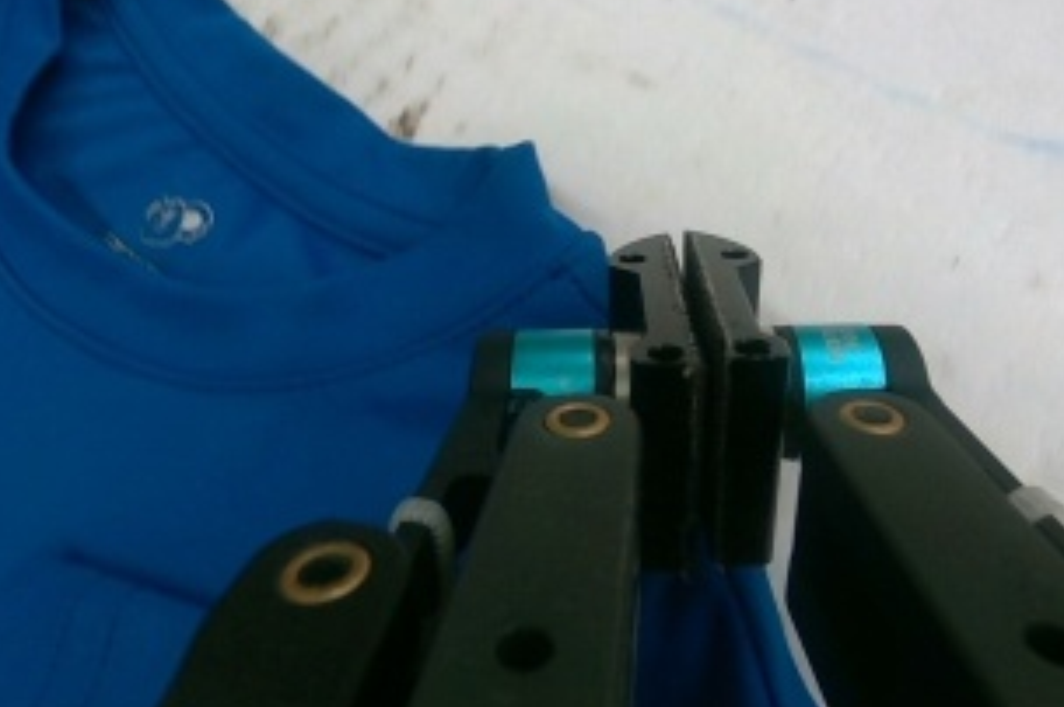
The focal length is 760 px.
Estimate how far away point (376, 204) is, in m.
0.132
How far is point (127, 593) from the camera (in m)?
0.106
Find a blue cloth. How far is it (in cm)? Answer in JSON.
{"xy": [187, 278], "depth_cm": 12.7}
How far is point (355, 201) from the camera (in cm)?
13.3
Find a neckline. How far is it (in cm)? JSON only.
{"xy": [211, 334], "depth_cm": 12.2}
